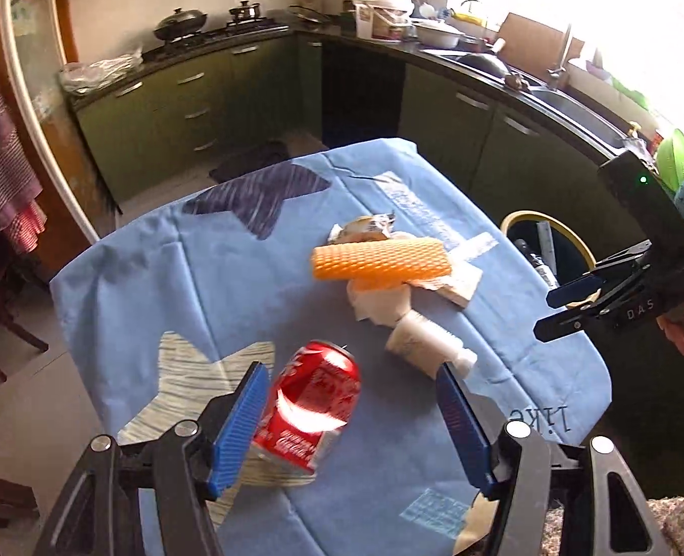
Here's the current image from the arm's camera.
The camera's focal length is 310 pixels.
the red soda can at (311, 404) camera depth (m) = 0.233
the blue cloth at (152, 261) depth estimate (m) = 0.375
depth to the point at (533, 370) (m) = 0.296
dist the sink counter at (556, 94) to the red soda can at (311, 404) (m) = 1.272
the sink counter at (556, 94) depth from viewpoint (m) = 0.801
